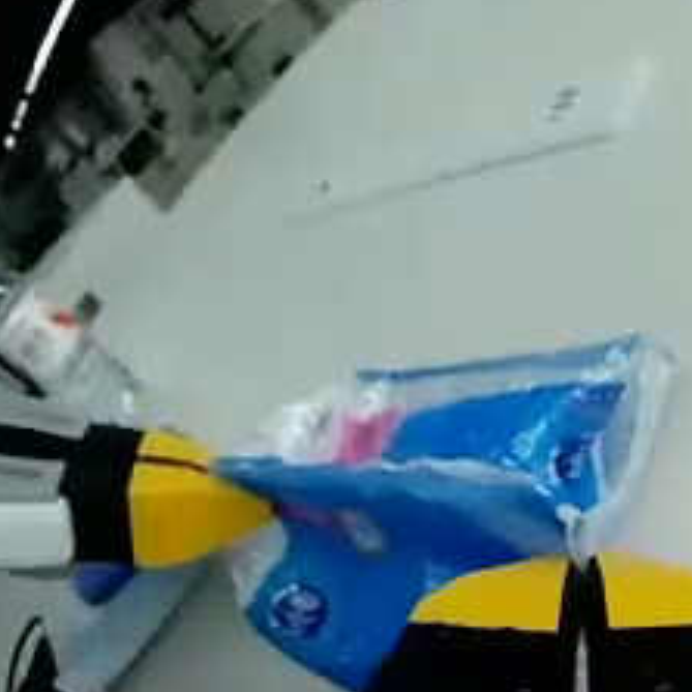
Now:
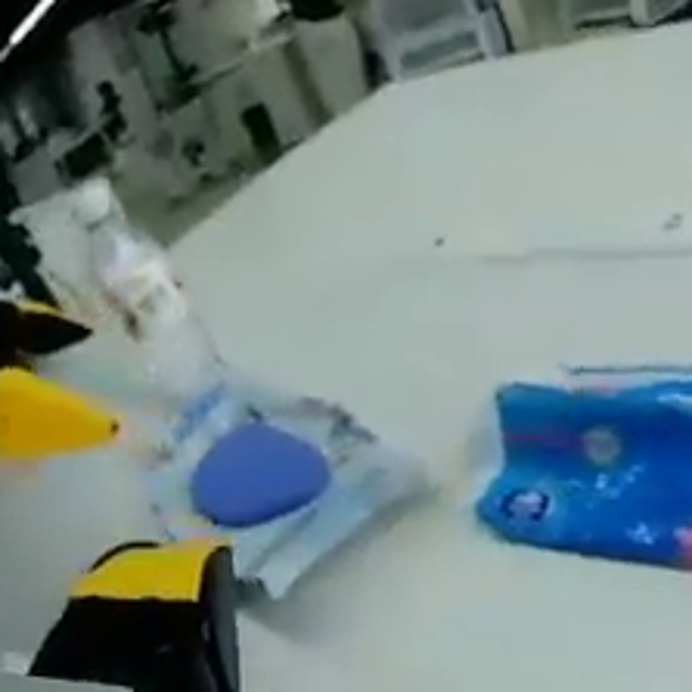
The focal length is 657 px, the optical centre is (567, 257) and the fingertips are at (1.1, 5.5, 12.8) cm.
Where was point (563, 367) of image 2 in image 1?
[370, 374]
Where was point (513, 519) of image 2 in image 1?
[288, 629]
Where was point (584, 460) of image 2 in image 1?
[352, 543]
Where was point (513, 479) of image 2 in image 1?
[290, 569]
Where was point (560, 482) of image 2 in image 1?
[330, 577]
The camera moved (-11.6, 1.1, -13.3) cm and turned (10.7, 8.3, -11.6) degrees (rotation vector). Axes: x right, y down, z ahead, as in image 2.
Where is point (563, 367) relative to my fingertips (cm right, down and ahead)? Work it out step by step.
Same point in image 1: (370, 374)
Lens distortion: small
Corrected for the turn = (370, 374) rotated by (-10.7, -8.3, 11.6) degrees = (213, 459)
Parallax in x = 213 - 563 = -350 px
Pixels from centre = 213 - 567 = -354 px
Depth = (focal length · move right - pixels from centre · move ahead) / parallax = (657 · (-11.6) - (-354) · (-13.3)) / (-350) = (-7621.2 - 4708.2) / (-350) = -12329.4 / (-350) = 35.2 cm
Right of the camera = (x - centre x) · depth / focal length = (563 - 567) · 35.2 / 657 = -0.2 cm
Down from the camera = (y - centre y) · depth / focal length = (367 - 257) · 35.2 / 657 = 5.9 cm
Offset = (right, down, depth) - fingertips = (-0.2, 5.9, 35.2) - (1.1, 5.5, 12.8) = (-1.3, 0.4, 22.4) cm
If I closed now, would that point be between the fingertips? no
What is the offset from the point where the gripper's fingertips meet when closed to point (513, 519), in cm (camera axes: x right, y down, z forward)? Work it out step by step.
Same point in image 1: (288, 629)
Lens distortion: too large to triangulate
Estimated depth ≈ 26.9 cm
Right of the camera ≈ -2.3 cm
Down from the camera ≈ 11.4 cm
Offset = (right, down, depth) - fingertips = (-2.3, 11.4, 26.9) - (1.1, 5.5, 12.8) = (-3.4, 5.9, 14.1) cm
If I closed now, would that point be between the fingertips? no
